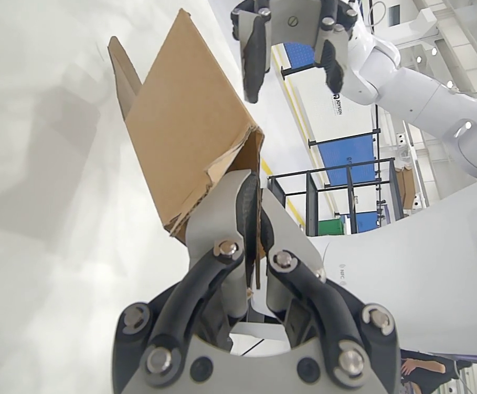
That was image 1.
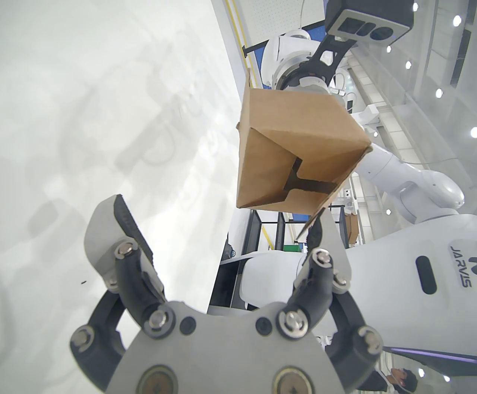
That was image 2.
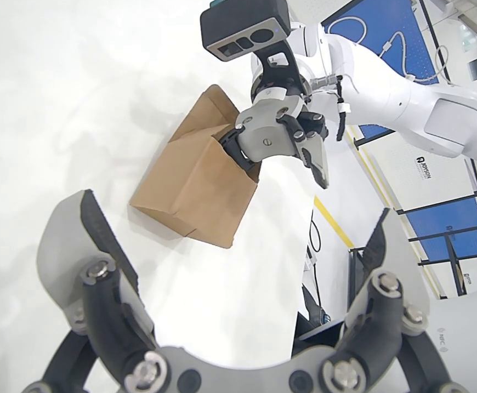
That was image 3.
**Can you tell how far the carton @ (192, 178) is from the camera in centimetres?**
24.4 cm

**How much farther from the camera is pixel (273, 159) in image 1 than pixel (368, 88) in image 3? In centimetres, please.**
225.8 cm

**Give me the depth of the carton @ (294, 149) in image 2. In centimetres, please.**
12.0 cm

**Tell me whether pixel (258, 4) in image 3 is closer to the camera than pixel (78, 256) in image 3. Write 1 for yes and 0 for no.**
0

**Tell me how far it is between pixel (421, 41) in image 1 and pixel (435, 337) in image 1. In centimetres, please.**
585.8 cm

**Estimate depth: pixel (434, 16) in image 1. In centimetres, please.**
382.8 cm

